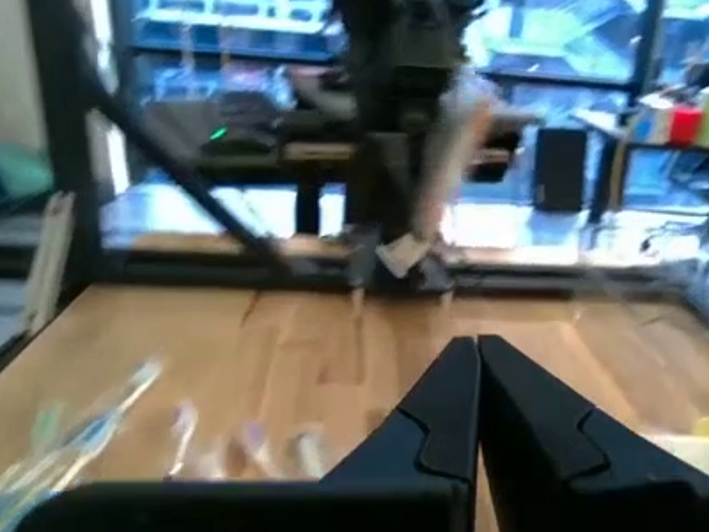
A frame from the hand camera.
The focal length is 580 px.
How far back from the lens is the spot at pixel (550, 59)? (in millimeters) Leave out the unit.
3472
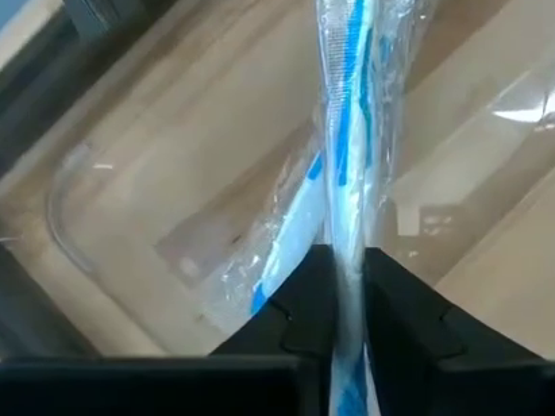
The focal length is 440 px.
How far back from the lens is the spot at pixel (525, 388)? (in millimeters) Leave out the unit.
35
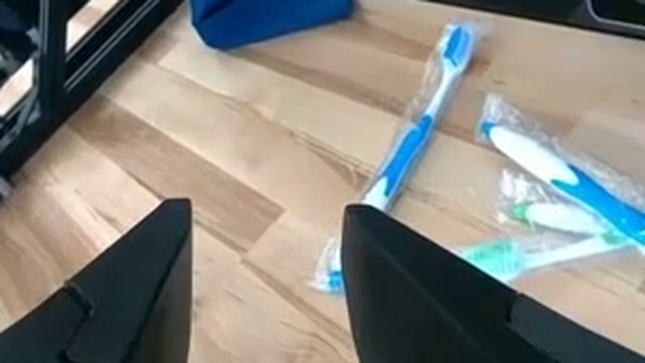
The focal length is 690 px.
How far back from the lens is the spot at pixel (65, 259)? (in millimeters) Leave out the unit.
505
